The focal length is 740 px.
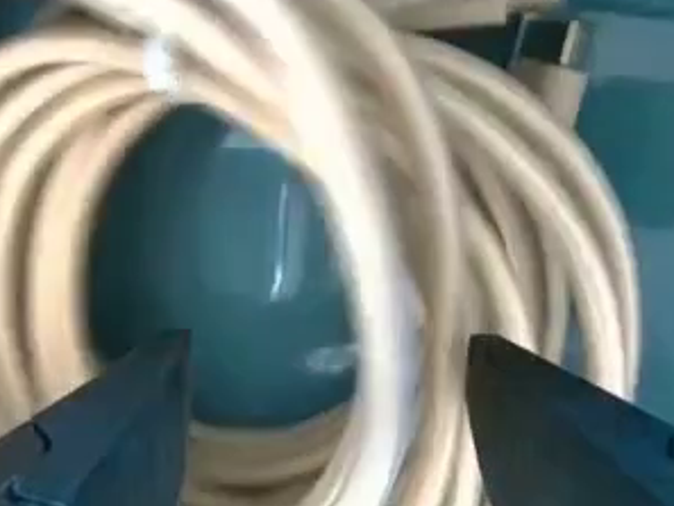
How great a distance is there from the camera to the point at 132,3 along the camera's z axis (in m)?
0.093

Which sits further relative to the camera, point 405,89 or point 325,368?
point 325,368

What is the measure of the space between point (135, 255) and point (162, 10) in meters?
0.091

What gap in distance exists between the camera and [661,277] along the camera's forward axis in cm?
17.5

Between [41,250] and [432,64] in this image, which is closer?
[432,64]

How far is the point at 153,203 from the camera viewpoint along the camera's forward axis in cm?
17.1

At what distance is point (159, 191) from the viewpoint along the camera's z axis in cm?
17.1

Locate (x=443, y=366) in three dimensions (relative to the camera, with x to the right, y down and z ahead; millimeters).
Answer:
(15, 17, 112)

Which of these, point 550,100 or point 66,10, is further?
point 550,100

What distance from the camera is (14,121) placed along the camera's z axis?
123 mm

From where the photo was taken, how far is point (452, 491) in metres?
0.120

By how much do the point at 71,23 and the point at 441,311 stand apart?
7.3 cm

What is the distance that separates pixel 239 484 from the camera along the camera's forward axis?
0.159m

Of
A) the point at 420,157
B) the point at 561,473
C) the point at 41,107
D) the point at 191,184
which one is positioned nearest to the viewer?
the point at 561,473

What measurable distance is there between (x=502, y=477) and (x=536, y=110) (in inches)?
2.29

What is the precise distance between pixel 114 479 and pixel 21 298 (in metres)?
0.086

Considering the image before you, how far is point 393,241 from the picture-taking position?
0.315 ft

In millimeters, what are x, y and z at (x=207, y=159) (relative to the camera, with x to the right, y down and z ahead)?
(-31, -22, 171)

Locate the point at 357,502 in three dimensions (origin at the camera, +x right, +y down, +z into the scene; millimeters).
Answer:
(3, 36, 108)

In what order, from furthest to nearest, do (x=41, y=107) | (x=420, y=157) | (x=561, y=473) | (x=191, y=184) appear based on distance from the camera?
(x=191, y=184) → (x=41, y=107) → (x=420, y=157) → (x=561, y=473)

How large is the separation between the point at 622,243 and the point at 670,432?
0.181 feet

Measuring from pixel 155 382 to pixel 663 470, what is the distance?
0.173 feet

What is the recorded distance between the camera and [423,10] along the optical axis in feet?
0.410
